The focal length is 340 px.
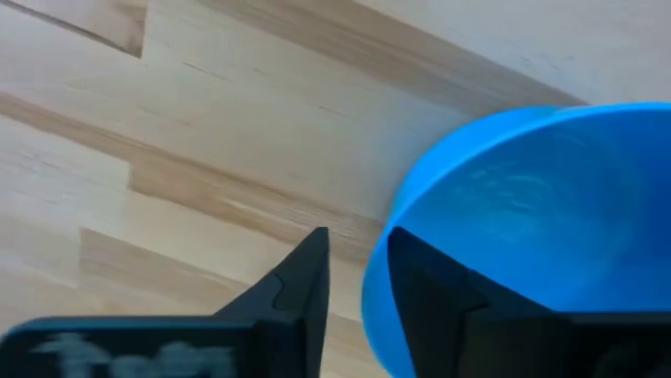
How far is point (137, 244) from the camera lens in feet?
0.53

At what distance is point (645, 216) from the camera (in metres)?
0.12

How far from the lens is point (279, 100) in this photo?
0.12m

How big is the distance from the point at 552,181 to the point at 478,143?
38mm

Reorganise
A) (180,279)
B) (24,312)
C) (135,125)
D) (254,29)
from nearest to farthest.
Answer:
1. (254,29)
2. (135,125)
3. (180,279)
4. (24,312)

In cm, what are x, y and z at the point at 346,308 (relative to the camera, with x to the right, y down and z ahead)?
(0.6, 5.8, 16.4)

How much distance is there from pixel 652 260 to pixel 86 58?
8.79 inches

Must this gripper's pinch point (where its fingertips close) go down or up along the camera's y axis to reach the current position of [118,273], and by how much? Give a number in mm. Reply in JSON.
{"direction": "down", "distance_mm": 25}

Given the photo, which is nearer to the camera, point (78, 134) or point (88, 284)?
point (78, 134)

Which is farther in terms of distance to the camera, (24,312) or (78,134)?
(24,312)

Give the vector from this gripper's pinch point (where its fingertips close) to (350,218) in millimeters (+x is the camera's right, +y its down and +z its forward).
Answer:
(-3, -6, 33)

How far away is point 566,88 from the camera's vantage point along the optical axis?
0.363 feet

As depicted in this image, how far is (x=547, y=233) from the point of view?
0.436 feet

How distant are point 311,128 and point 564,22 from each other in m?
0.09

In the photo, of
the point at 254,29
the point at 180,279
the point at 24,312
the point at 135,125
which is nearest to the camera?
the point at 254,29

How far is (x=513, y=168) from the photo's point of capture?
4.71 inches

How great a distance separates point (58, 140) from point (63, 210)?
3.6 cm

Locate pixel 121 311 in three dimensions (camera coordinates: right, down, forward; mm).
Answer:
(-115, 67, 184)

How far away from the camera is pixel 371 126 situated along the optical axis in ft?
0.41

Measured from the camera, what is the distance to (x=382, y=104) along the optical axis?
120 millimetres

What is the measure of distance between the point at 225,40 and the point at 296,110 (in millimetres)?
33

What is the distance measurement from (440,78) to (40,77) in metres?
0.15

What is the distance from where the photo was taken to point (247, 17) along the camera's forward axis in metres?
0.11

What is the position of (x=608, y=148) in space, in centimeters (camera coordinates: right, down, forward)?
(9.1, -1.3, 11.2)

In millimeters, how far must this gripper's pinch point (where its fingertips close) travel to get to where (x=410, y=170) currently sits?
37

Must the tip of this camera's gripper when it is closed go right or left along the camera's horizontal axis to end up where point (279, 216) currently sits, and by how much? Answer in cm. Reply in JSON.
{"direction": "left", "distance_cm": 3.3}
